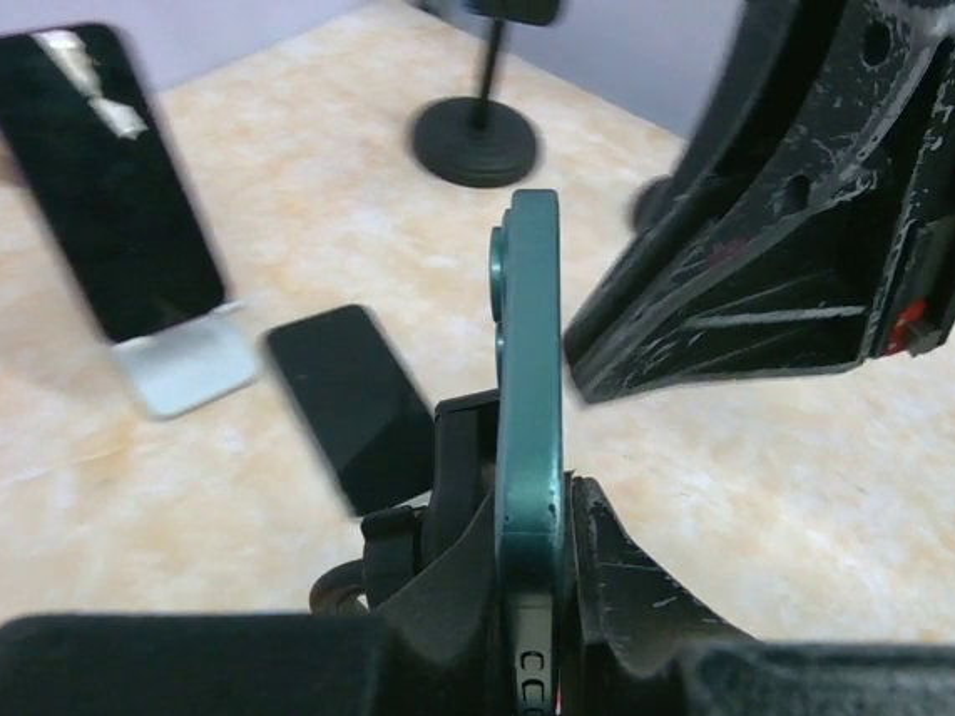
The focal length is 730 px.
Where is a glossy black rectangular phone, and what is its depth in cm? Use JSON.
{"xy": [54, 76], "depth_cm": 32.9}
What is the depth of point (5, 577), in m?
0.340
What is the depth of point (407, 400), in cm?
43.6
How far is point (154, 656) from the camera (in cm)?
3.2
